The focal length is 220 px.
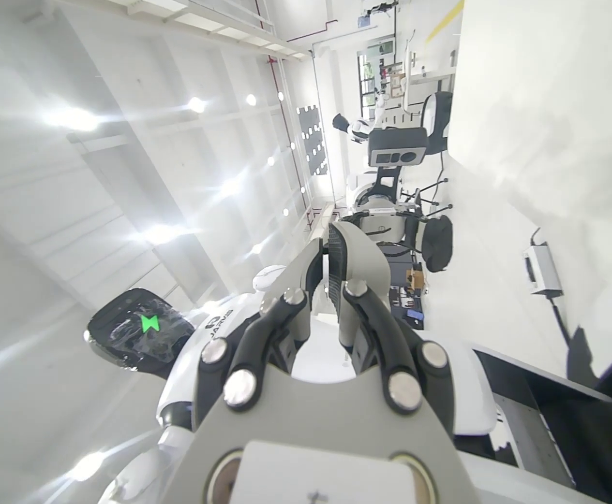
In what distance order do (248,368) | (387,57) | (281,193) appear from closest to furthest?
(248,368)
(387,57)
(281,193)

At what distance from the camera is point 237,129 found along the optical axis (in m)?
5.653

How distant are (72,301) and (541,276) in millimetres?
5813

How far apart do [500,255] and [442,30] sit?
3079 millimetres

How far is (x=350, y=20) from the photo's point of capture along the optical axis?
480.3 cm

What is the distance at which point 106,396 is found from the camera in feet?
13.198

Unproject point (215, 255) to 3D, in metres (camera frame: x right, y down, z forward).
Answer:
(-2.199, 0.049, 5.553)

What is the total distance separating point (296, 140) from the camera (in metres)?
7.131

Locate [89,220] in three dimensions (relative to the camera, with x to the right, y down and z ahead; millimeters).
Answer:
(-3610, -568, 3936)

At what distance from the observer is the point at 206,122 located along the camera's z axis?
5022 millimetres

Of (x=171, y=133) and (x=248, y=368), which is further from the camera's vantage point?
(x=171, y=133)

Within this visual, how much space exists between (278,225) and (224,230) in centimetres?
193.2

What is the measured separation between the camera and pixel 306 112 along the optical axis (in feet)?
21.995

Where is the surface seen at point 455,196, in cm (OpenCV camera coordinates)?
(174.5, -64.7, 231.1)

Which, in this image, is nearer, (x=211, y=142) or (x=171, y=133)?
(x=171, y=133)

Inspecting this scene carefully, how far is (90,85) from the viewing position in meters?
3.674

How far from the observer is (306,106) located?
21.666ft

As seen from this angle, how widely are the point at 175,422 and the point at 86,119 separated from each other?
5315mm

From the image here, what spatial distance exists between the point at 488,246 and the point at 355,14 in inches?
255.35

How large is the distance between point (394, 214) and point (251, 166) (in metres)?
6.514

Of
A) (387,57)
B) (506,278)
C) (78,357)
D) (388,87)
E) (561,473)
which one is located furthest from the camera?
(387,57)

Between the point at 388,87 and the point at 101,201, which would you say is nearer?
the point at 388,87

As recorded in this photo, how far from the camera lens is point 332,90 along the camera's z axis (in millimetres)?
5977
